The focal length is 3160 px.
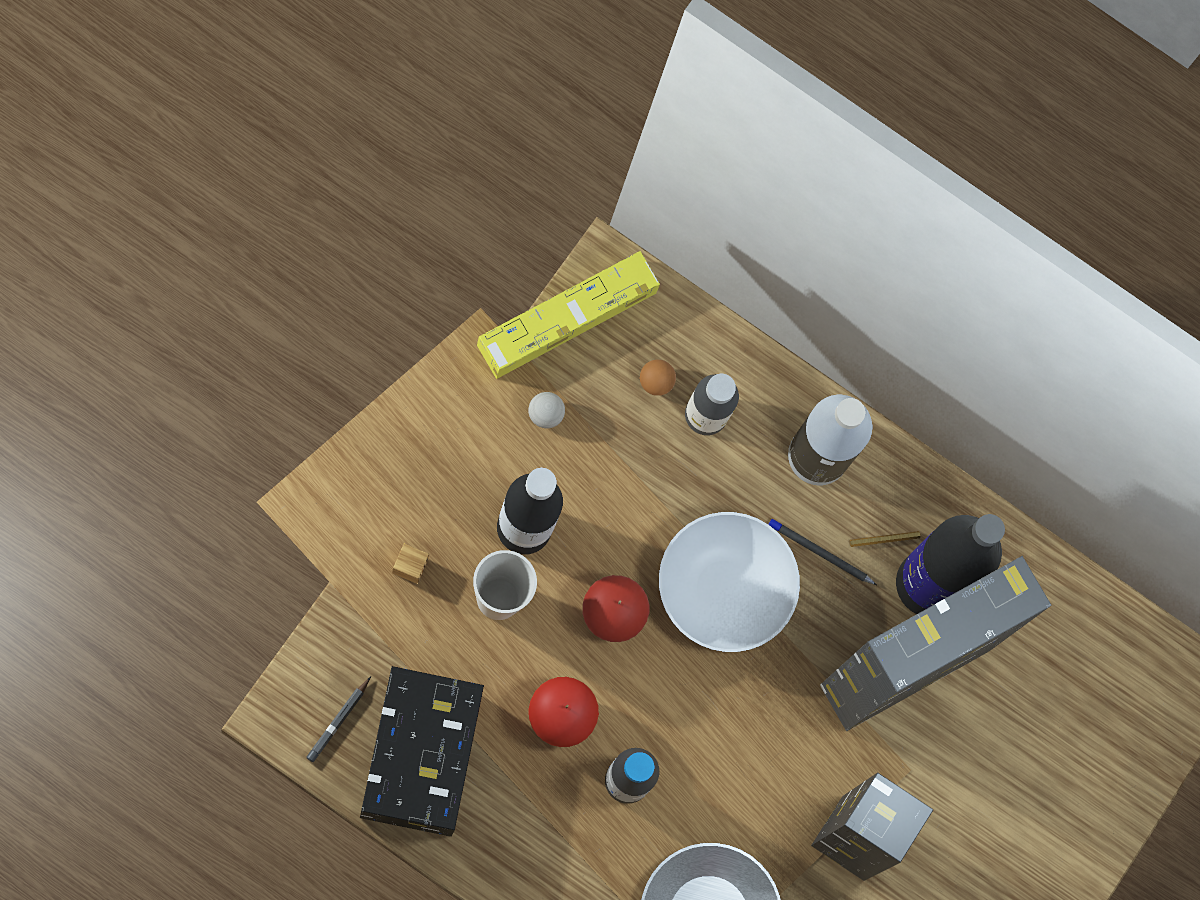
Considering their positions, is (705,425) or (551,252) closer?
(705,425)

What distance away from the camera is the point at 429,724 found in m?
3.305

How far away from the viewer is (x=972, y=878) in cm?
339.4

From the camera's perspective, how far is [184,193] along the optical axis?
14.435 feet

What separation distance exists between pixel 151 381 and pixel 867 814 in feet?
4.990

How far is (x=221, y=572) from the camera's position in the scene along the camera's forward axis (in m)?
4.287

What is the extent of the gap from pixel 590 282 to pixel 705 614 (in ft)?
1.258

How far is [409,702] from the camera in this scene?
330.8cm

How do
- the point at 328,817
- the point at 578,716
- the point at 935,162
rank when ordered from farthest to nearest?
the point at 328,817 > the point at 578,716 > the point at 935,162

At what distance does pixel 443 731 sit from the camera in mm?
3305

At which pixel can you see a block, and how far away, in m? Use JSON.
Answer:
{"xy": [410, 563], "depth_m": 3.378}

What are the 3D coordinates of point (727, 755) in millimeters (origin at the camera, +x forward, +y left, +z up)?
(3396, -137, -328)

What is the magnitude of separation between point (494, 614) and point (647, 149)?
0.567 meters

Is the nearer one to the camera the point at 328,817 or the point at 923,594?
the point at 923,594

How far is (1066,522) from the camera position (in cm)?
374.1

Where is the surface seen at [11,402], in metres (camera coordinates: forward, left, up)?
(4.310, 0.802, 0.065)

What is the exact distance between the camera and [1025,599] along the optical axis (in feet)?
10.398

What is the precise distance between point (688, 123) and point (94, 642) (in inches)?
51.55
